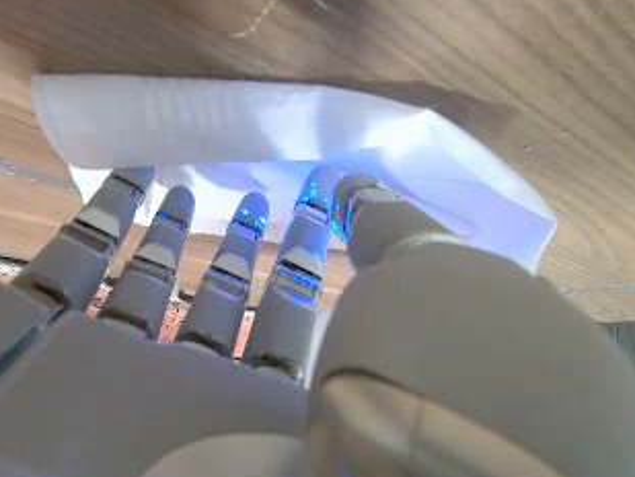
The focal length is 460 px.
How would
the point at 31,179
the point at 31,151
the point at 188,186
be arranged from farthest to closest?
the point at 31,179 → the point at 31,151 → the point at 188,186

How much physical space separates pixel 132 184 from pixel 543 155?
0.17 m

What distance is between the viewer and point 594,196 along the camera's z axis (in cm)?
25.7

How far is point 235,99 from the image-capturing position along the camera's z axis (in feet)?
0.47

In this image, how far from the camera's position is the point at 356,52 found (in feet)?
0.48

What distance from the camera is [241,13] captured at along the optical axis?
128mm

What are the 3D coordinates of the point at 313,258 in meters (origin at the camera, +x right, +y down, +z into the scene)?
(-0.002, 0.005, 0.143)

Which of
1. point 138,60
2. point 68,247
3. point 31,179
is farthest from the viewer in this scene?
point 31,179

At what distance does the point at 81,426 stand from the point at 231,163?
0.12 m

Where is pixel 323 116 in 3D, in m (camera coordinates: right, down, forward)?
(0.001, -0.037, 0.150)

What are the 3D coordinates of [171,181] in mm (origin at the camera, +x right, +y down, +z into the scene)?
(-56, -20, 166)

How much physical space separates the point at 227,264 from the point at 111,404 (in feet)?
0.28

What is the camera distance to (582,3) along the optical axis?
13.1cm

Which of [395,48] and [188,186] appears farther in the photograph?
[188,186]

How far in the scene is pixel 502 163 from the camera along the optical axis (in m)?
0.18

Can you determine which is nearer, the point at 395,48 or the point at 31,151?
the point at 395,48

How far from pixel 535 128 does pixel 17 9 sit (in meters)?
0.18

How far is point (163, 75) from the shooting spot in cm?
14.1

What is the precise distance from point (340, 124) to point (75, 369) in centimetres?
11.2

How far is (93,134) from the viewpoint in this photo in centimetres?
14.4

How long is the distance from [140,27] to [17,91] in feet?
0.23

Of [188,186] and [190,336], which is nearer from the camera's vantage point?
[190,336]

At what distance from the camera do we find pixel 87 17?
12.5 centimetres
